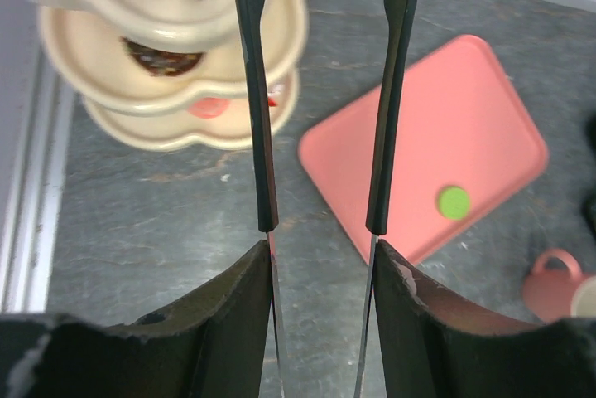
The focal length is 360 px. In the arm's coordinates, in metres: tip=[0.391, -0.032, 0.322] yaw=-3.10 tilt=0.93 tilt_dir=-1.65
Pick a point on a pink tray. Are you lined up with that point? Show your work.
Pink tray: at (471, 145)
Spot straight below the gripper: (286, 223)
Gap right in the image ≈ 0.255 m
Gap up in the image ≈ 0.106 m
Image right, in the arm's axes = (cos(yaw), sin(yaw)) = (cos(-3.10), sin(-3.10)) = (-0.999, -0.042)
Image up, in the arm's axes = (-sin(yaw), cos(yaw)) = (0.042, -0.999)
Move = gap right · image right + gap up · image up = 0.255 · (-0.999, -0.042) + 0.106 · (0.042, -0.999) = (-0.250, -0.117) m
New position = tip + move = (0.391, -0.032) + (-0.250, -0.117) = (0.141, -0.149) m
Distance to move = √((-0.250)² + (-0.117)²) = 0.276 m
Lined up (within 0.02 m)? 0.276 ≥ 0.02, so no
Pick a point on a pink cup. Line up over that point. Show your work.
Pink cup: at (563, 293)
Spot straight below the gripper: (286, 223)
Gap right in the image ≈ 0.329 m
Gap up in the image ≈ -0.086 m
Image right, in the arm's axes = (cos(yaw), sin(yaw)) = (cos(-3.10), sin(-3.10)) = (-0.999, -0.042)
Image up, in the arm's axes = (-sin(yaw), cos(yaw)) = (0.042, -0.999)
Move = gap right · image right + gap up · image up = 0.329 · (-0.999, -0.042) + (-0.086) · (0.042, -0.999) = (-0.332, 0.072) m
New position = tip + move = (0.391, -0.032) + (-0.332, 0.072) = (0.059, 0.040) m
Distance to move = √((-0.332)² + 0.072²) = 0.340 m
Lined up to begin with (within 0.02 m)? 0.340 ≥ 0.02, so no
